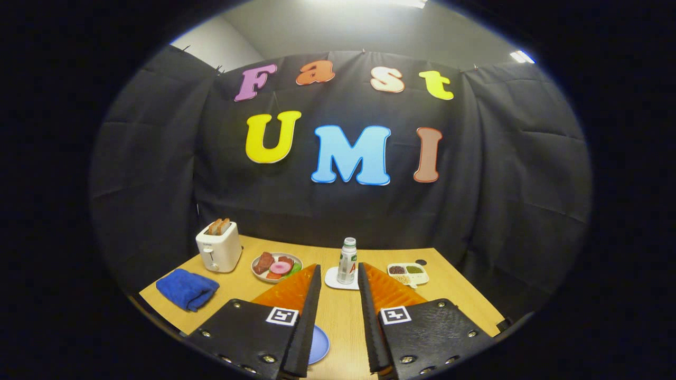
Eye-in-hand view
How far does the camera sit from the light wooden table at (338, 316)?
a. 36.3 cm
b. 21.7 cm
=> a
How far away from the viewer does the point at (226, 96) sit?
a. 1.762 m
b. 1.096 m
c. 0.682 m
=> c
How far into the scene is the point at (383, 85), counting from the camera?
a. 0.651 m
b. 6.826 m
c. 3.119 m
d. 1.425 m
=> a
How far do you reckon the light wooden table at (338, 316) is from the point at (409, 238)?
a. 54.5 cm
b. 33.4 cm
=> a
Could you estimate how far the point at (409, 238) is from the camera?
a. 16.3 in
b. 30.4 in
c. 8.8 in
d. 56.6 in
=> b
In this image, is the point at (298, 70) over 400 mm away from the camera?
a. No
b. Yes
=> b
